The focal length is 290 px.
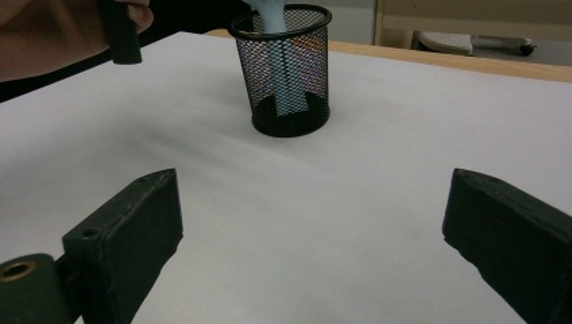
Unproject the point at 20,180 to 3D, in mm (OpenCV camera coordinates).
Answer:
(-254, 18, 279)

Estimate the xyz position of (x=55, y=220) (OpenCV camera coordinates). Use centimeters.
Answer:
(-18.3, 4.7, 23.2)

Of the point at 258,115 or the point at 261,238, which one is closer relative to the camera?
the point at 261,238

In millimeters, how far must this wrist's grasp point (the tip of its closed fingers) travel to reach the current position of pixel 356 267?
90

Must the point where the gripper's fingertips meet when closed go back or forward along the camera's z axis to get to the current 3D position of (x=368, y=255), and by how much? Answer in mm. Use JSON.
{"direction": "forward", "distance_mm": 67}

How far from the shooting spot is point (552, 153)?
0.227m

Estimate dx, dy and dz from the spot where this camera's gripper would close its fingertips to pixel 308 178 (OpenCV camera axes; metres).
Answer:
(0.010, 0.007, 0.125)

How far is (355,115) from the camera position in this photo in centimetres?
30.0

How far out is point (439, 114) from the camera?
0.937 feet

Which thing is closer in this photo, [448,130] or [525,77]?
[448,130]

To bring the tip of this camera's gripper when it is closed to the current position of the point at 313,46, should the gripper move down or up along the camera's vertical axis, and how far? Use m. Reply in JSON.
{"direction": "up", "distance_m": 0.100}

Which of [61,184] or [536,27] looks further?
[536,27]

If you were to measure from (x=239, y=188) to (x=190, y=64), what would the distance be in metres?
0.315

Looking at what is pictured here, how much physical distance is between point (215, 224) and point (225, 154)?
82 millimetres

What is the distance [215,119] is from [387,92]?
0.643ft

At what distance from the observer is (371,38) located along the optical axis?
1.415 metres

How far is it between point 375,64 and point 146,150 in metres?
0.302

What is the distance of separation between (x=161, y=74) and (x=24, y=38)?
0.237 metres

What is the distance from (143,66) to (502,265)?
536 mm

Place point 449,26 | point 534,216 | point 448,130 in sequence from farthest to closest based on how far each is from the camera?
1. point 449,26
2. point 448,130
3. point 534,216

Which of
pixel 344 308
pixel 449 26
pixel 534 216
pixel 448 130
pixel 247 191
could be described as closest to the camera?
pixel 534 216

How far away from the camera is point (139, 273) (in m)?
0.068

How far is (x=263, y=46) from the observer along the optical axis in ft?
0.748

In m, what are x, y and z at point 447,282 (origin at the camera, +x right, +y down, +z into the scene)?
(0.090, 0.067, 0.161)

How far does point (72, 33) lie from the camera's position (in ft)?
0.758

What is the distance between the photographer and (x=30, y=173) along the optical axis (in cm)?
28.7

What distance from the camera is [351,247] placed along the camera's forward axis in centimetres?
18.5
